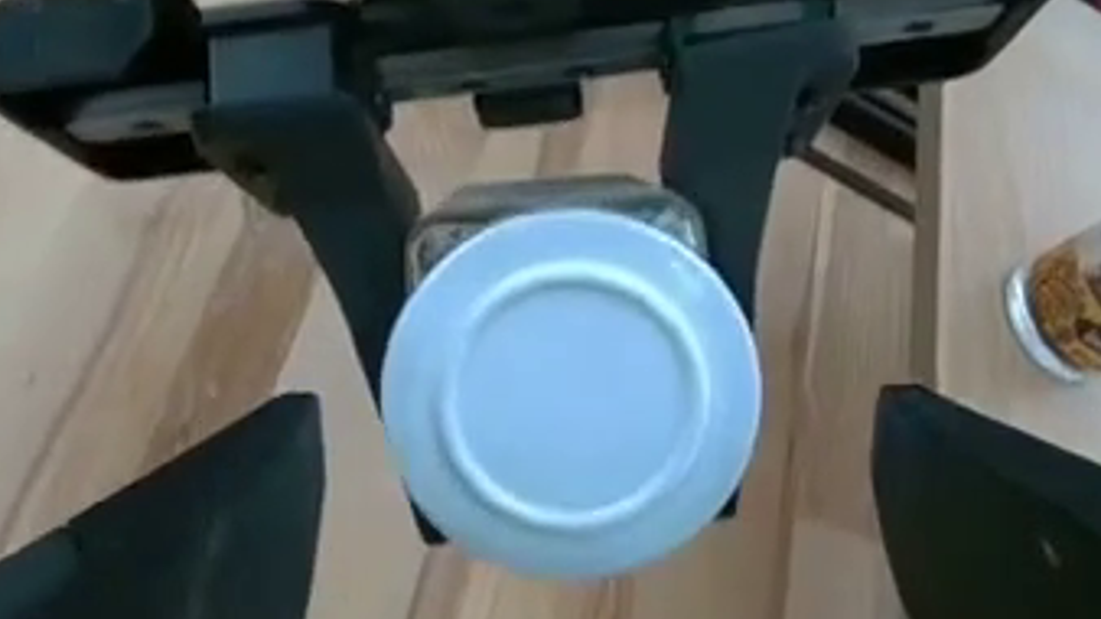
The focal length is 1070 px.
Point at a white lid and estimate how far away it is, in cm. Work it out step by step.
Position in the image: (568, 356)
Endpoints: (382, 392), (757, 392)
Span in the image = 757 - 382 = 375 px
Real span ≈ 4.4 cm
Distance from the camera = focal length * real span / span in the image = 1070 * 4.4 / 375 = 12.6 cm
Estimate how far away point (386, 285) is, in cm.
17.7
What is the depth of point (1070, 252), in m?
0.322
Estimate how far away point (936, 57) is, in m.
0.202
